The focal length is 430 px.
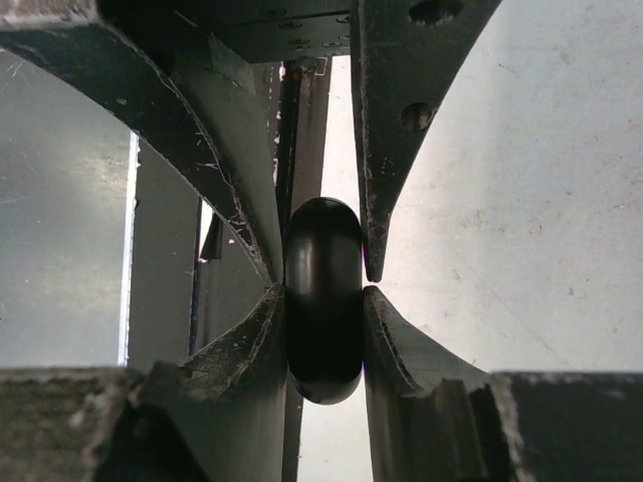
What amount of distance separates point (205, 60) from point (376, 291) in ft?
0.259

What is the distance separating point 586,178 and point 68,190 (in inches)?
15.40

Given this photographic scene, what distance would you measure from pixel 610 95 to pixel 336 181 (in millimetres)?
176

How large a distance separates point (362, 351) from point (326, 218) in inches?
1.68

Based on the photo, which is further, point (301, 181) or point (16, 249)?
point (16, 249)

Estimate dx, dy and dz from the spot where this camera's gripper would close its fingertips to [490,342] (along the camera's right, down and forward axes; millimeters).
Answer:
(108, 48, 129)

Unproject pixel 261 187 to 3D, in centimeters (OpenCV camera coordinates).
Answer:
(-1.9, -1.7, 13.7)

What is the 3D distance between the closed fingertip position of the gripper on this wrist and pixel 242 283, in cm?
18.7

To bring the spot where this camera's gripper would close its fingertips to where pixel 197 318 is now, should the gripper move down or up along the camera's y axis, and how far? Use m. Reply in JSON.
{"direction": "down", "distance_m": 0.042}

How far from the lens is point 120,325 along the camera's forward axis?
358 mm

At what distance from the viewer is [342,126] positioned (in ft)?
0.991

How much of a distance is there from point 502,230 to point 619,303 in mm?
80

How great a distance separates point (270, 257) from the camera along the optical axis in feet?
0.479

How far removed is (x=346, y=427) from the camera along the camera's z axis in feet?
1.014

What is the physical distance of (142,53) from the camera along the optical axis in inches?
2.85

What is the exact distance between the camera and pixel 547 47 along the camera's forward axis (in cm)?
26.2

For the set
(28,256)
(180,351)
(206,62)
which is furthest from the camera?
(28,256)

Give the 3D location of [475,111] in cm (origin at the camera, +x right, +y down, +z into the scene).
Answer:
(9.9, -8.3, 27.6)

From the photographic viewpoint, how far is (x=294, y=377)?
13.3 cm

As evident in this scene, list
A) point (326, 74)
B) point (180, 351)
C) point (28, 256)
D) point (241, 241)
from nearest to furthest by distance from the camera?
point (241, 241) → point (326, 74) → point (180, 351) → point (28, 256)

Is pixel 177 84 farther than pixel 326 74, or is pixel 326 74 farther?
pixel 326 74

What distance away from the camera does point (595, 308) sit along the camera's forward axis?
260 millimetres

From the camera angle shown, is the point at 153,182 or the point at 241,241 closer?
the point at 241,241

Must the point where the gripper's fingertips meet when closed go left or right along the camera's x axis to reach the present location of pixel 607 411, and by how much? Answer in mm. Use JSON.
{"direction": "right", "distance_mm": 20}

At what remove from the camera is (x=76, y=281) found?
370mm

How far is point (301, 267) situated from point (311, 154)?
0.642ft

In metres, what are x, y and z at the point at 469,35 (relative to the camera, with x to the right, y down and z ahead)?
(0.025, -0.034, 0.071)
